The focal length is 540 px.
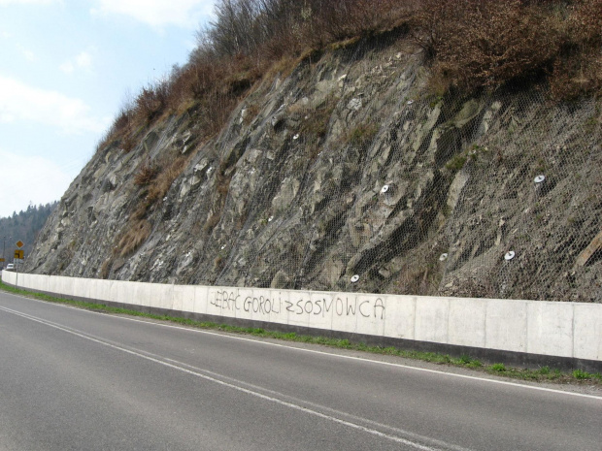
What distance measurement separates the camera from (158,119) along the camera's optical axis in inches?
1499

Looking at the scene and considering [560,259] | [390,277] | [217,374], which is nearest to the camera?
[217,374]

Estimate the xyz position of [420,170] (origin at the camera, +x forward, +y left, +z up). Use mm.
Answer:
(16328, -3621, 1671)

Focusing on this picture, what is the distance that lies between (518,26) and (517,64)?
1.13m

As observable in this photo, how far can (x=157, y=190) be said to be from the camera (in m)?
30.4

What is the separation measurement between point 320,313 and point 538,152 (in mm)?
6984

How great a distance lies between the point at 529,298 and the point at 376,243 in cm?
518

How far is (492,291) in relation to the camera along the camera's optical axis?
39.6ft

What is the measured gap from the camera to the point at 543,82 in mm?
15281

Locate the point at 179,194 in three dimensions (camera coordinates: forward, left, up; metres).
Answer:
(28.09, 6.33, 1.61)

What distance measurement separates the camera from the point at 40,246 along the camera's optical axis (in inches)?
1720

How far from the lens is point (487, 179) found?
1468cm

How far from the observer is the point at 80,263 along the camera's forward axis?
34.2 metres

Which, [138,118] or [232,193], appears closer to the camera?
[232,193]

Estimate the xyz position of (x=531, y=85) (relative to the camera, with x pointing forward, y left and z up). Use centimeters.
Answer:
(1550, -661, 401)

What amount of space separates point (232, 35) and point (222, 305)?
26662 millimetres

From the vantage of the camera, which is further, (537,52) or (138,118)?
(138,118)

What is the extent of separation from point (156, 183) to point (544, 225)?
2387 cm

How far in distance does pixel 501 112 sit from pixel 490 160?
1.81 metres

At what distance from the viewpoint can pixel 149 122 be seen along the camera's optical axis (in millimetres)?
39750

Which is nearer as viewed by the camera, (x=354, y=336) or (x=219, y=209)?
(x=354, y=336)

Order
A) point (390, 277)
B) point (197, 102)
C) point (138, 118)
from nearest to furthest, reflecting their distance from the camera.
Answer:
point (390, 277)
point (197, 102)
point (138, 118)

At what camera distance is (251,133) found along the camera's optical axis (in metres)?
25.2
